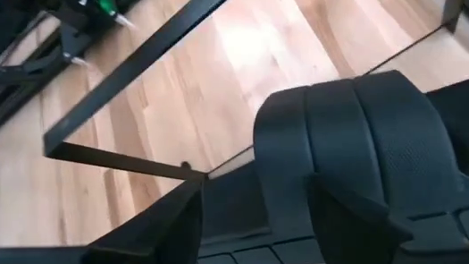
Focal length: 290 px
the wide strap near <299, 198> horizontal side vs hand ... Right
